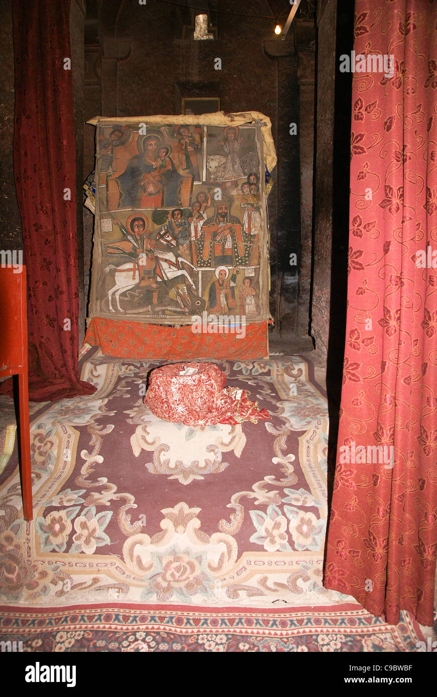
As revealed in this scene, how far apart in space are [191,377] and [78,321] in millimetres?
1590

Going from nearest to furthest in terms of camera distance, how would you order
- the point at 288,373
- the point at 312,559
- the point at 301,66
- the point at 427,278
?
the point at 427,278
the point at 312,559
the point at 288,373
the point at 301,66

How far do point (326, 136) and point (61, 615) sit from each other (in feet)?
12.9

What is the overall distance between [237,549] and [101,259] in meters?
3.13

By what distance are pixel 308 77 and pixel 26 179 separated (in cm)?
471

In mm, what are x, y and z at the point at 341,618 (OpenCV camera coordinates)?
(527, 1153, 1782)

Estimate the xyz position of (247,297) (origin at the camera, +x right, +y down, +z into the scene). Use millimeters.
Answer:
(300, -526, 4262)

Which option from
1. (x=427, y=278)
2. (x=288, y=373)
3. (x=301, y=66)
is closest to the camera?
(x=427, y=278)

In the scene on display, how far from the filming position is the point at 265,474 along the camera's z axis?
2475mm

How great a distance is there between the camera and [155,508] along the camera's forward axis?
220 cm

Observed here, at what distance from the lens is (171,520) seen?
2146 mm

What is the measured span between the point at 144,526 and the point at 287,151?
6.20m

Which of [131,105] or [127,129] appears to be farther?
[131,105]

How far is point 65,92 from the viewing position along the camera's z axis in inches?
126

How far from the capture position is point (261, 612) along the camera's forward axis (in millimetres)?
1860

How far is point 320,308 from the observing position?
3.96 metres

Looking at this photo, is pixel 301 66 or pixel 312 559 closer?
pixel 312 559

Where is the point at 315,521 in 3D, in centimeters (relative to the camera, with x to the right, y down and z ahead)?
(50, 90, 216)

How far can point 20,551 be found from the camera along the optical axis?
2094 millimetres

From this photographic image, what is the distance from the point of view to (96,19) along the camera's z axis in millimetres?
6332

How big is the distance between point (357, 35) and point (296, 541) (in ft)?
7.17

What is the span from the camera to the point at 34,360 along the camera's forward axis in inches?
134
